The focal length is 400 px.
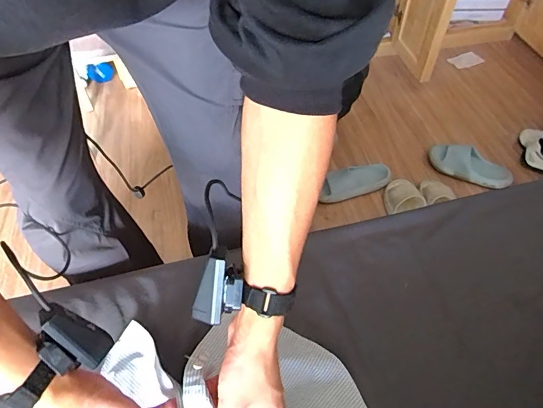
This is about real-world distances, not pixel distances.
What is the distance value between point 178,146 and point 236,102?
0.137 metres

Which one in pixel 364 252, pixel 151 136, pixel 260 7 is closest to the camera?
pixel 260 7

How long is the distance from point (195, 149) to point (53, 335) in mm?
373

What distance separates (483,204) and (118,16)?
2.213 feet

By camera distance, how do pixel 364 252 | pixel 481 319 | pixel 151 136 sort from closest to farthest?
pixel 481 319 → pixel 364 252 → pixel 151 136

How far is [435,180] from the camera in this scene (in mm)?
1295

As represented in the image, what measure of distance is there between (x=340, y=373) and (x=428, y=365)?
130mm

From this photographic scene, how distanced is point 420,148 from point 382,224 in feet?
2.689

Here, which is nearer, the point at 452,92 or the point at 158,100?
the point at 158,100

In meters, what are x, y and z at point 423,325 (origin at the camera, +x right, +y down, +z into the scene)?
(0.227, 0.182, 0.591)

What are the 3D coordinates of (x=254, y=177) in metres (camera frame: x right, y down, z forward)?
(-0.015, -0.023, 0.356)

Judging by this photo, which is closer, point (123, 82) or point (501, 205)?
point (501, 205)

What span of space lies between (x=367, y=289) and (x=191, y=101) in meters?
0.398

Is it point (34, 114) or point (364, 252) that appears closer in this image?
point (34, 114)

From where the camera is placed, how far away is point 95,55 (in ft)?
3.570

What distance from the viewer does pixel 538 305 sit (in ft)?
1.969

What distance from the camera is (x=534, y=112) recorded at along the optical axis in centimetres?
141.5

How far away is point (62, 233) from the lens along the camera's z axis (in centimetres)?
60.9

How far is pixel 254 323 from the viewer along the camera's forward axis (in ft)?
1.241

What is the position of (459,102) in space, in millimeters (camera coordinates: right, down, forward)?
(750, -404, 1578)

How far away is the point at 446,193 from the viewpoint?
1.219 metres

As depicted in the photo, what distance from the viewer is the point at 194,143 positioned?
0.648 m

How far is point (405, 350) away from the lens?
0.569 m
